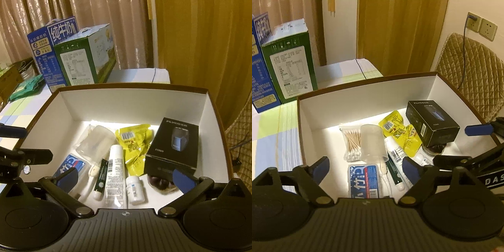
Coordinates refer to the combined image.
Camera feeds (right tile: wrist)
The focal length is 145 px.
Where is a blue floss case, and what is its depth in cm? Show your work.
Position in the image: (363, 181)
Endpoints: (348, 181), (378, 181)
Size in the image = 378 − 348 = 30 px
True size ≈ 5.2 cm
Distance from the camera = focal length × true size ÷ size in the image = 145 × 5.2 ÷ 30 = 25.1 cm
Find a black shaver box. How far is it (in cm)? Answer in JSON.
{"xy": [432, 121], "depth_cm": 27.7}
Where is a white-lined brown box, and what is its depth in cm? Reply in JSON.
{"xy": [367, 93], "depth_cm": 30.6}
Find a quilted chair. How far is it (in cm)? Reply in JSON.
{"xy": [478, 77], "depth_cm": 48.2}
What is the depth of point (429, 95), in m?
0.39
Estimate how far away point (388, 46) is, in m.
0.58
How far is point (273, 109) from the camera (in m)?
0.38
